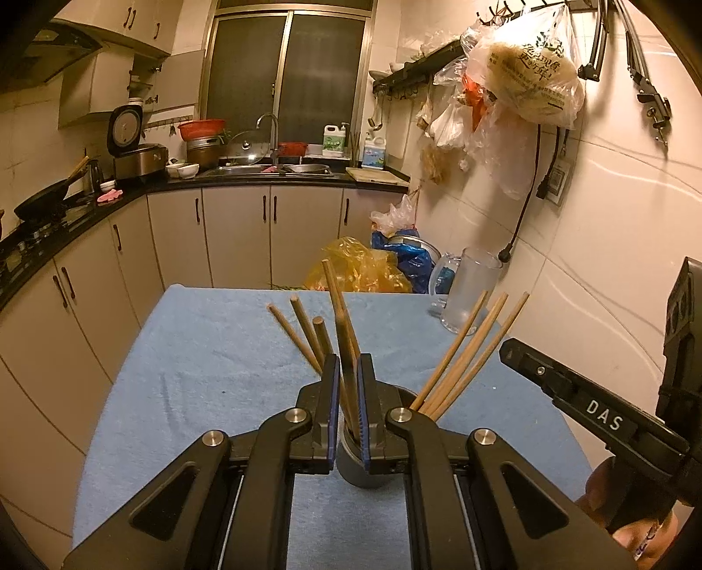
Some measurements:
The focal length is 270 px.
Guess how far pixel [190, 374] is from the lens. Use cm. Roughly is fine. Pixel [190, 374] sits about 32 centimetres away.
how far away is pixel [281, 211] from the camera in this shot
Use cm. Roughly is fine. Roughly 131 centimetres.
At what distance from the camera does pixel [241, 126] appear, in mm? Looks like 1512 millimetres.
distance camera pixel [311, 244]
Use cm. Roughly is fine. Roughly 145 centimetres from the viewpoint.
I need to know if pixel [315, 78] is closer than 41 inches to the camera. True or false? false
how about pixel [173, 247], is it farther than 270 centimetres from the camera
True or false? false
